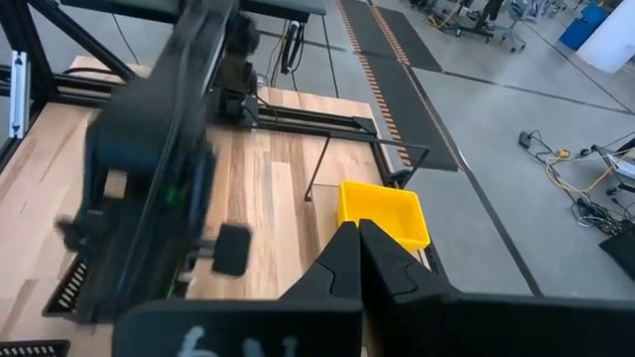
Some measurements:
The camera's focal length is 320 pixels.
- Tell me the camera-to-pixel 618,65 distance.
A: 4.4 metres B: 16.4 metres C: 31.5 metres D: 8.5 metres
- A
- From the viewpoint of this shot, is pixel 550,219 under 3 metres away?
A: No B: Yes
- B
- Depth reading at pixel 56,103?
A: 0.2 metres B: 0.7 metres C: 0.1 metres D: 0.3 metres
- B
